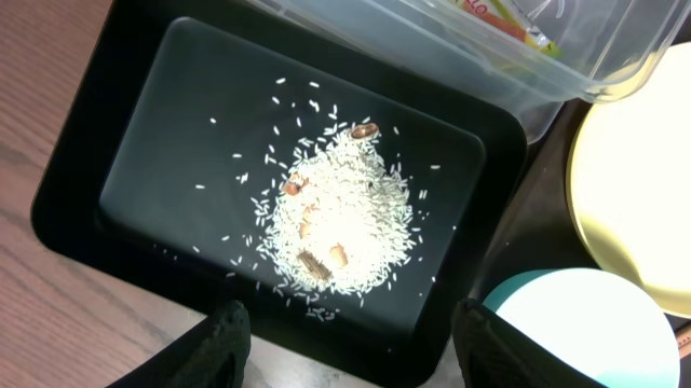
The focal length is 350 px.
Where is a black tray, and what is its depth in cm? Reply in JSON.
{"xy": [382, 343], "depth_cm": 25.5}
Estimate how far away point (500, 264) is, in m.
0.25
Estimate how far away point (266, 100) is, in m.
0.25
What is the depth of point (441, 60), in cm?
21.3
